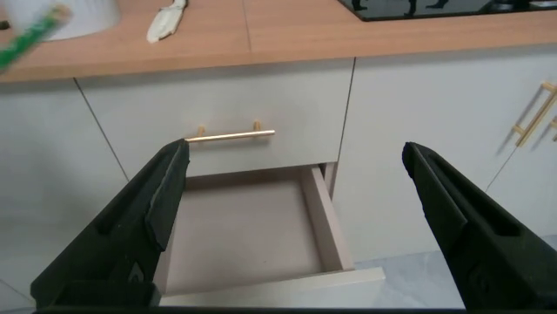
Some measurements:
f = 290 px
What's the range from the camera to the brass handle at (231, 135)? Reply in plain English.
Around 388 mm.
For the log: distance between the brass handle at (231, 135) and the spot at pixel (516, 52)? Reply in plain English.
Looks like 390 mm.
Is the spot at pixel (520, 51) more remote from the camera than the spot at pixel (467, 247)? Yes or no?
Yes.
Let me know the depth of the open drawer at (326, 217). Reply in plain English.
Roughly 437 mm.
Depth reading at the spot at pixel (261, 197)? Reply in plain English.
About 587 mm.
